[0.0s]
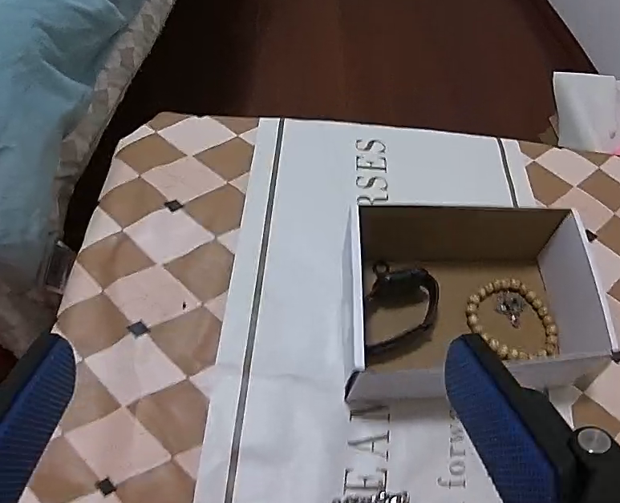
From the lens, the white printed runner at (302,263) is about 391 mm away.
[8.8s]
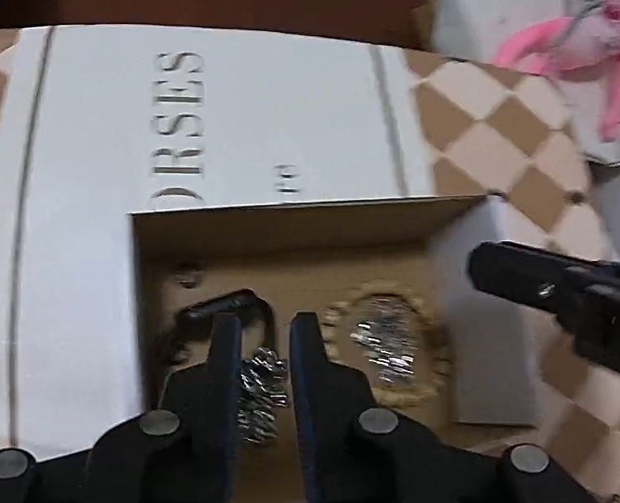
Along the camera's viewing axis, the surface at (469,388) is 262 mm out.
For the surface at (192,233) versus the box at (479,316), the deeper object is the box at (479,316).
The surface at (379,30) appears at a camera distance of 943 mm.
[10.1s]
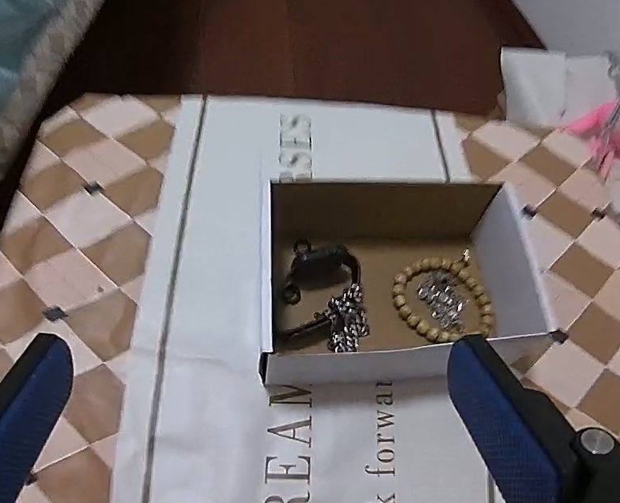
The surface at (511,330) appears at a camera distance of 331 mm.
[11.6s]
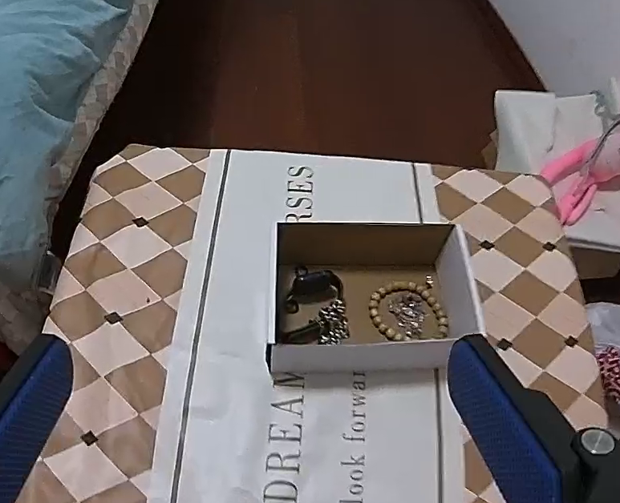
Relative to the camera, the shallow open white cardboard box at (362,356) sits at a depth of 405 mm.
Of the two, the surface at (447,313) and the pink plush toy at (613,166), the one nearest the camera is the surface at (447,313).
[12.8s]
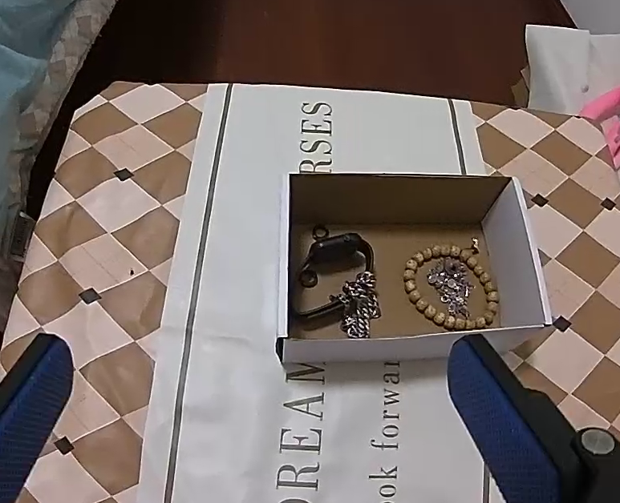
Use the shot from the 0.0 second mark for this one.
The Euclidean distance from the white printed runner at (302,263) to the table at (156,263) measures 117 mm.
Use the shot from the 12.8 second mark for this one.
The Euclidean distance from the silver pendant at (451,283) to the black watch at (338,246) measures 100 mm.
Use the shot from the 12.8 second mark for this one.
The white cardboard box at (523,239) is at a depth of 337 mm.
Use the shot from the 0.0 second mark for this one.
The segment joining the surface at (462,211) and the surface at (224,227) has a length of 192 mm.
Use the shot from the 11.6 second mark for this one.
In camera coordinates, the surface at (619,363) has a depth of 740 mm.
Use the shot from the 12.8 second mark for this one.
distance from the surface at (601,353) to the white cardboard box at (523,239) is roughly 140 mm
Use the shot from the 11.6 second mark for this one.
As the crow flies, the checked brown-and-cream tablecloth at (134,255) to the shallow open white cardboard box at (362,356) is 256 mm.
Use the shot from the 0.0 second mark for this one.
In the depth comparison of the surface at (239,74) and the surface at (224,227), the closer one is the surface at (224,227).
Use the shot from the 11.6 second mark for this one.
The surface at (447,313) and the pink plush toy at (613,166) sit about 691 mm from each other.
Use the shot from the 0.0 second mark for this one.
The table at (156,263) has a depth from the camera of 384 mm.
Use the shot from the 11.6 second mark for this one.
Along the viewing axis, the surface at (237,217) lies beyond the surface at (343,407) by 106 mm.
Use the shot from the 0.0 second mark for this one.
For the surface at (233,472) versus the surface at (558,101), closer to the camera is the surface at (233,472).
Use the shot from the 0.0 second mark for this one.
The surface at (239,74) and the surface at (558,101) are 789 mm apart.
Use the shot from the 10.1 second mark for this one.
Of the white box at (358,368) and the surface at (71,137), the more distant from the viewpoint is the surface at (71,137).
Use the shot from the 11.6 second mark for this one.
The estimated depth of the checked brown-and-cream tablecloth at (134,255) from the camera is 492 mm.
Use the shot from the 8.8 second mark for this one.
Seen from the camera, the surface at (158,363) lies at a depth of 234 mm.
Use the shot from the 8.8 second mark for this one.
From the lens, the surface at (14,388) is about 211 mm away.
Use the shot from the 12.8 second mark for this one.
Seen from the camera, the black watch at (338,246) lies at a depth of 365 mm.
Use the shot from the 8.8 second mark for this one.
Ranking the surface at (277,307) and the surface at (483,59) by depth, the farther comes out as the surface at (483,59).
